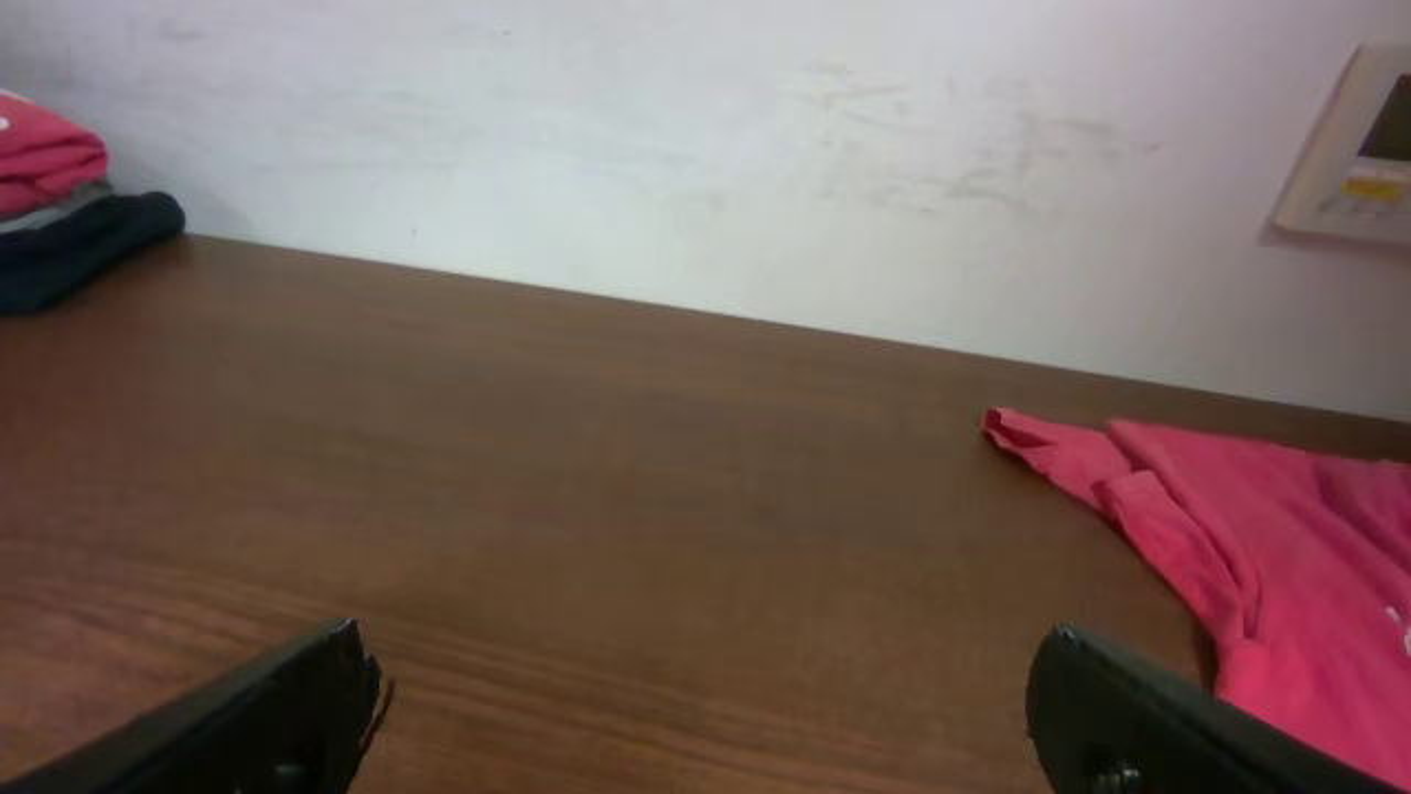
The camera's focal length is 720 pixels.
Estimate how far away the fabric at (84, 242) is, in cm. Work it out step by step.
True size ≈ 5.3 cm
Endpoints: (74, 215), (97, 277)
Apparent size = √((97 − 74)² + (277 − 215)²) = 66 px
Depth = focal length × true size ÷ apparent size = 720 × 5.3 ÷ 66 = 57.8 cm
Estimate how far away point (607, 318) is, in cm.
59.4
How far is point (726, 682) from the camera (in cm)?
29.4
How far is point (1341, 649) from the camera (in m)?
0.339
